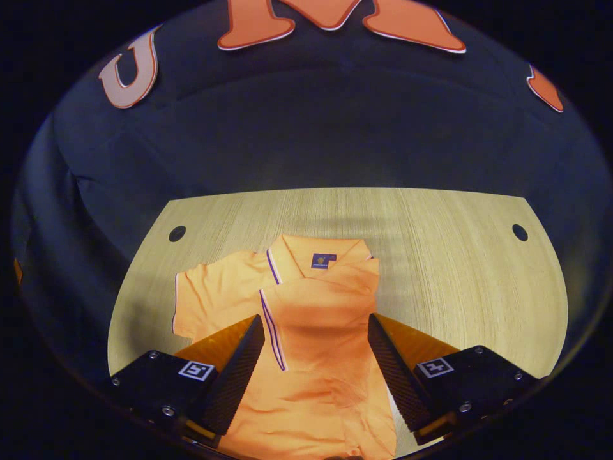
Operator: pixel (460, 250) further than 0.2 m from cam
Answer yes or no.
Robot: yes
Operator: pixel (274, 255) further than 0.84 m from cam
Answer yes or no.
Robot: no
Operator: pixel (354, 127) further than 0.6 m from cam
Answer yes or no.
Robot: no
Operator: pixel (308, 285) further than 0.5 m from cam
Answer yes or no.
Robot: no
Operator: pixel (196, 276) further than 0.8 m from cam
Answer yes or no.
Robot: no
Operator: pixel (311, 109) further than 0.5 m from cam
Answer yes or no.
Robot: no
